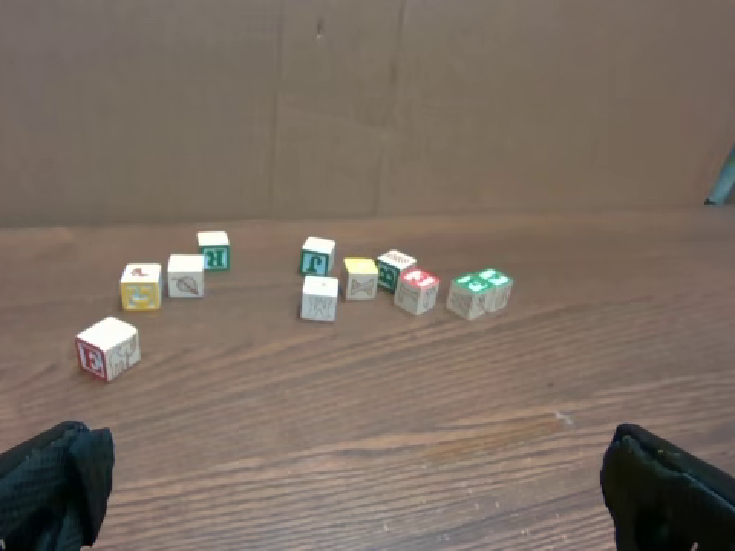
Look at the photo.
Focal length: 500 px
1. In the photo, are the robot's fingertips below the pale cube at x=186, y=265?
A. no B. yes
B
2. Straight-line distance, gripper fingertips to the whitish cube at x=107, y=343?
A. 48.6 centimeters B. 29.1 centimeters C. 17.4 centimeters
B
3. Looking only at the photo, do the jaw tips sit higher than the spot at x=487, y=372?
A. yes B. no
B
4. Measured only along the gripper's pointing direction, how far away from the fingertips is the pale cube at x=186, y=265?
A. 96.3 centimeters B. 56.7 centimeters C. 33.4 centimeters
C
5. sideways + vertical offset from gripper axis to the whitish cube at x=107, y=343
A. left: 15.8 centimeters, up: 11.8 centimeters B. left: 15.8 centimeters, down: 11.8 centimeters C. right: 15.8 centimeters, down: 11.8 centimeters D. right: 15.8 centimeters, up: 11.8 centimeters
B
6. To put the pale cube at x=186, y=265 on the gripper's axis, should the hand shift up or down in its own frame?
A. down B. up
A
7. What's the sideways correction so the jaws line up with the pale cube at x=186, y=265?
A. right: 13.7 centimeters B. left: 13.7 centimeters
B
